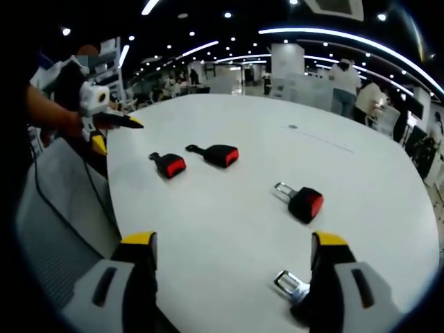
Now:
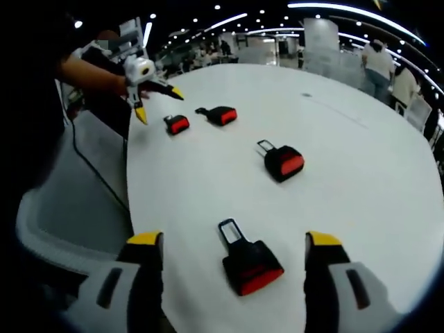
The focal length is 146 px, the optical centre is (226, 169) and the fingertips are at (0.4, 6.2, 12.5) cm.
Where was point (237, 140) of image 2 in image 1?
[246, 183]
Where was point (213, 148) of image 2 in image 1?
[224, 194]
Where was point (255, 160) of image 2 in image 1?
[275, 204]
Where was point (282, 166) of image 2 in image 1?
[312, 209]
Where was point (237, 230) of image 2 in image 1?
[294, 281]
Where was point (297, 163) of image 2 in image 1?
[320, 203]
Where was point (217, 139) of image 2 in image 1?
[223, 183]
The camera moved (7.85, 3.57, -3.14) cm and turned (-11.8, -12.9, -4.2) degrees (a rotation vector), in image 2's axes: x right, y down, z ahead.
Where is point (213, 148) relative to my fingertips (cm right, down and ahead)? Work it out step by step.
Same point in image 1: (224, 194)
Lens distortion: small
Corrected for the turn = (224, 194) rotated by (11.8, 12.9, 4.2) degrees = (256, 165)
Shift in x = 256 - 213 = 43 px
Pixels from centre = 256 - 226 = 30 px
Depth = (focal length * move right - pixels from centre * move ahead) / shift = (146 * 7.85 - 30 * (-3.14)) / 43 = (1146.1 - (-94.2)) / 43 = 1240.3 / 43 = 28.8 cm
Right of the camera = (x - centre x) * depth / focal length = (213 - 226) * 28.8 / 146 = -2.6 cm
Down from the camera = (y - centre y) * depth / focal length = (148 - 169) * 28.8 / 146 = -4.1 cm
Offset = (right, down, depth) - fingertips = (-2.6, -4.1, 28.8) - (0.4, 6.2, 12.5) = (-3.0, -10.3, 16.3) cm
Between the fingers? no
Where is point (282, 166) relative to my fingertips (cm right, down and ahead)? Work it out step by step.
Same point in image 1: (312, 209)
Lens distortion: too large to triangulate
Depth by eye ~ 18.5 cm
Right of the camera ~ 7.5 cm
Down from the camera ~ -0.3 cm
Offset = (right, down, depth) - fingertips = (7.5, -0.3, 18.5) - (0.4, 6.2, 12.5) = (7.1, -6.5, 6.0) cm
Between the fingers? no
